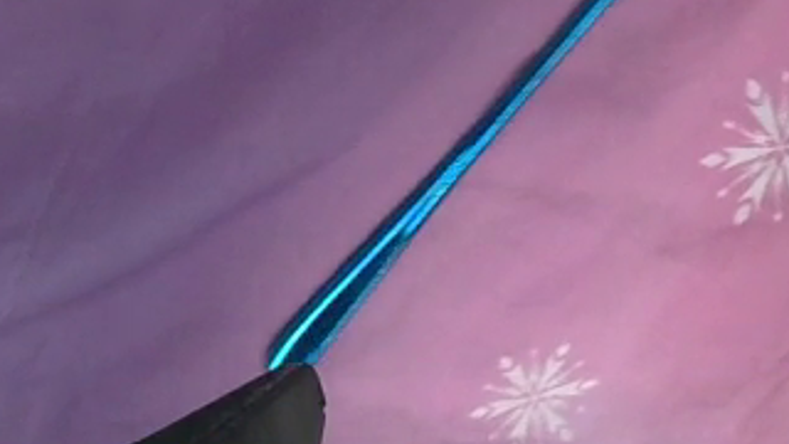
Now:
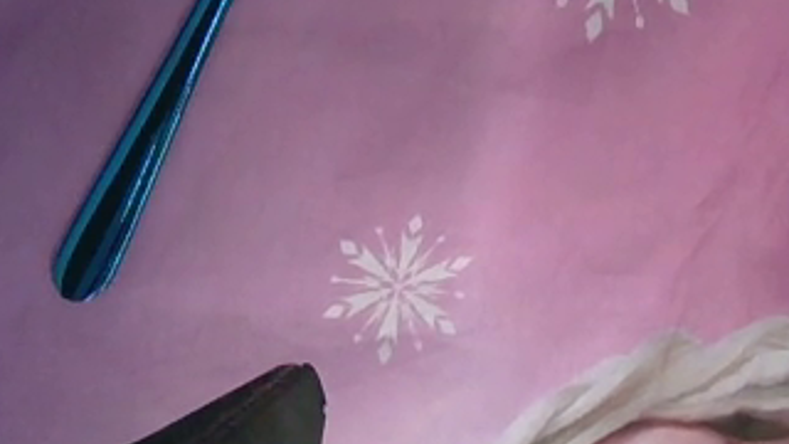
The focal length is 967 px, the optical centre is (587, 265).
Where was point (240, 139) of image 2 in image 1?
[446, 269]
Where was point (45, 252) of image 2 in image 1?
[264, 341]
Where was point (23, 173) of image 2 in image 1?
[269, 277]
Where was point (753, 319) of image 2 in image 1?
out of view
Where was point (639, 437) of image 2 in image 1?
out of view
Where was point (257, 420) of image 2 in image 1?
on the gripper
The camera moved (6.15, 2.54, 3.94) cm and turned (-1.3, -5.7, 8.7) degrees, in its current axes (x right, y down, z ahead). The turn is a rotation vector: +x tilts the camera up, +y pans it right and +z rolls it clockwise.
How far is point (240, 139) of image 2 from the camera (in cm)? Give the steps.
Match in image 1: (446, 269)
Lens distortion: small
Corrected for the turn = (446, 269) rotated by (1.3, 5.7, -8.7) degrees = (543, 261)
Disparity in x = 543 − 240 = 303 px
Pixels from centre = 543 − 587 = -44 px
Depth = (focal length × move right − pixels from centre × move ahead) / disparity = (967 × 6.15 − (-44) × 3.94) / 303 = (5947.05 − (-173.36)) / 303 = 6120.41 / 303 = 20.2 cm
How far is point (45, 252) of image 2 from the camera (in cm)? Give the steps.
Match in image 1: (264, 341)
Lens distortion: small
Corrected for the turn = (264, 341) rotated by (1.3, 5.7, -8.7) degrees = (381, 357)
Disparity in x = 381 − 45 = 336 px
Pixels from centre = 381 − 587 = -206 px
Depth = (focal length × move right − pixels from centre × move ahead) / disparity = (967 × 6.15 − (-206) × 3.94) / 336 = (5947.05 − (-811.64)) / 336 = 6758.69 / 336 = 20.1 cm
